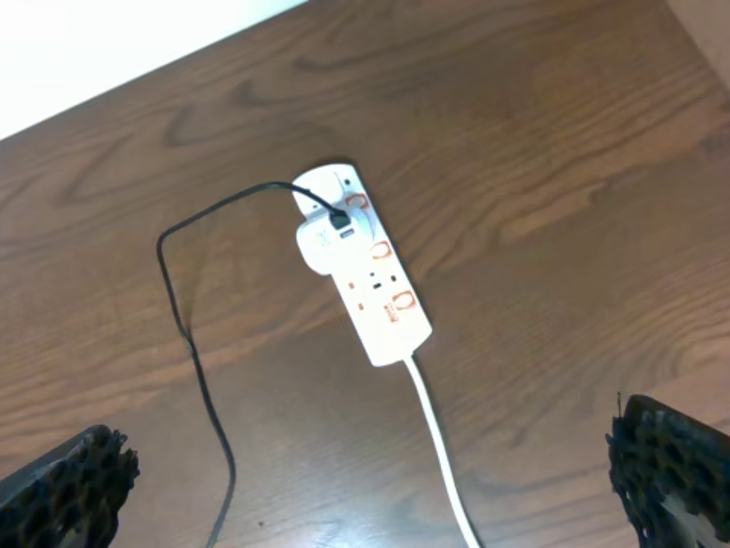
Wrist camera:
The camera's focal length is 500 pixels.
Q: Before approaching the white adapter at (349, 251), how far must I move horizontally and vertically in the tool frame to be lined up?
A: left 0.6 centimeters, down 10.0 centimeters
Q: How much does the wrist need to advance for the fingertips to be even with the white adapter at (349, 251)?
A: 34.7 centimeters
